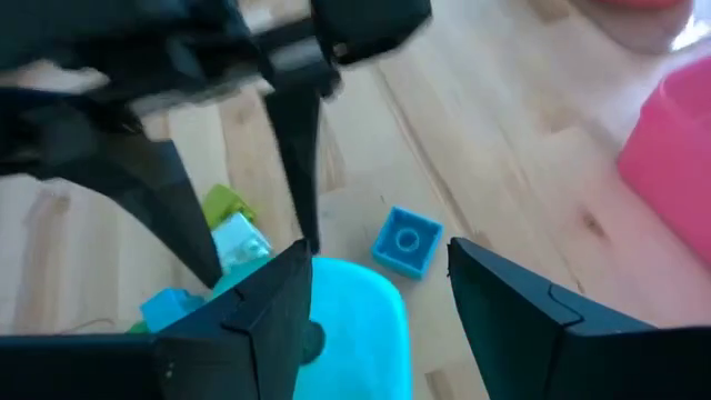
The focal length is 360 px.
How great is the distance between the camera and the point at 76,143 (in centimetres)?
12.3

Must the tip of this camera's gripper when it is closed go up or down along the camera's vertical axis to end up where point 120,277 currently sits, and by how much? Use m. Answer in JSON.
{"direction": "down", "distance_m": 0.036}

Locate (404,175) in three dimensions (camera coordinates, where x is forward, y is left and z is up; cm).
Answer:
(25.3, -3.6, 1.7)

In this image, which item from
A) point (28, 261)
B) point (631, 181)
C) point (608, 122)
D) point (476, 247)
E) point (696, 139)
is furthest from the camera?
point (28, 261)

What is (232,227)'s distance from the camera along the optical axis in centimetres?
22.0

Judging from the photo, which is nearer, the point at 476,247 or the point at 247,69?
the point at 476,247

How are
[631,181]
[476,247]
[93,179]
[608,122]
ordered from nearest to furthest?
[476,247] < [93,179] < [631,181] < [608,122]

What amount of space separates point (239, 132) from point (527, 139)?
0.720ft

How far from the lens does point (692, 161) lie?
0.17 m

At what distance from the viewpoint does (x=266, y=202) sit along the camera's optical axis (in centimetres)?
26.1

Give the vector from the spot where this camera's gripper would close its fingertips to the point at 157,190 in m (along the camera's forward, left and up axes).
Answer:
(0.034, 0.089, 0.022)

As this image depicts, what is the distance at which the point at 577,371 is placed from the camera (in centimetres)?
5.5

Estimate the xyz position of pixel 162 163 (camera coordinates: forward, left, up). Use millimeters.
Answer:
(158, 84, 16)

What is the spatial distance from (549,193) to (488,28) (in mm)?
160

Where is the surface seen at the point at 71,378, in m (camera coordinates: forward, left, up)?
(0.035, 0.028, -0.018)

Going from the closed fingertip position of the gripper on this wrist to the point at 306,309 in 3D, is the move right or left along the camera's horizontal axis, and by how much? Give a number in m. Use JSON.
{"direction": "left", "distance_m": 0.023}

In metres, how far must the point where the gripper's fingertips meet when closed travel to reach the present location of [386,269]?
0.12

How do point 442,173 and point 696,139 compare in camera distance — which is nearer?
point 696,139

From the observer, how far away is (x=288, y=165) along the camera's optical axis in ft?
0.47

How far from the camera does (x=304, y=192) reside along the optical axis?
14.8 centimetres

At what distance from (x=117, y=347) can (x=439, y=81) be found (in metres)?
0.29

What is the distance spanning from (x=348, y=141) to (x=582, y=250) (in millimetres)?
169

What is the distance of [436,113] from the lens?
0.27 m

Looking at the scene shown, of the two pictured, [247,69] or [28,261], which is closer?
[247,69]

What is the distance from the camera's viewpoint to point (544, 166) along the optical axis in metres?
0.24

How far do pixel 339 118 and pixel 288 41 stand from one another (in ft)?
0.49

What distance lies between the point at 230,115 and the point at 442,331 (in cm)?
23.7
